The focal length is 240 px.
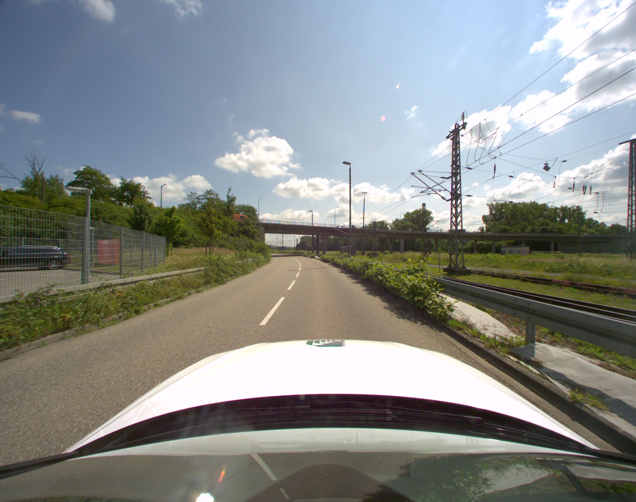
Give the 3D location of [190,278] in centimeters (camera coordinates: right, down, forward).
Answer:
(-501, 109, 904)

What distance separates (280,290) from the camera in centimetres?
933

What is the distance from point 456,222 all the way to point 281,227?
48.6m

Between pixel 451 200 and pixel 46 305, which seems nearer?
pixel 46 305

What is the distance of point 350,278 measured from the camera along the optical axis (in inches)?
499

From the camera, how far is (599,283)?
12.8m

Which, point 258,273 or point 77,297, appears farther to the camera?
point 258,273

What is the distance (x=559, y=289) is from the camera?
428 inches

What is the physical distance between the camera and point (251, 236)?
160 ft

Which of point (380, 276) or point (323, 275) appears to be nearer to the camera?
point (380, 276)

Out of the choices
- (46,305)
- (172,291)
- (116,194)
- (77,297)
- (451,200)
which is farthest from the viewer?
(116,194)

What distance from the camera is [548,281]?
13.1 metres

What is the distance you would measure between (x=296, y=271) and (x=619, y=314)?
14827 mm

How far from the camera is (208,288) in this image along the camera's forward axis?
9966 mm

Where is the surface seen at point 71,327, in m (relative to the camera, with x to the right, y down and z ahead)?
(-4.89, 1.50, 4.63)

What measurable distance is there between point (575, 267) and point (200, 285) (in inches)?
1046

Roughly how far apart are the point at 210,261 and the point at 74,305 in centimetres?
696

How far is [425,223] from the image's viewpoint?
37299mm

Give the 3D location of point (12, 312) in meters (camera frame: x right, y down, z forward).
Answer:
(-5.16, 1.04, 3.96)

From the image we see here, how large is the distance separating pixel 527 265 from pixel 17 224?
166 feet

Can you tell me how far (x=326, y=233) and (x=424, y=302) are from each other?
6658 centimetres

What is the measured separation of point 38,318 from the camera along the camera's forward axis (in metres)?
4.15

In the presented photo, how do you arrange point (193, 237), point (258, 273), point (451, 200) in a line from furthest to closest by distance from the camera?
1. point (193, 237)
2. point (451, 200)
3. point (258, 273)
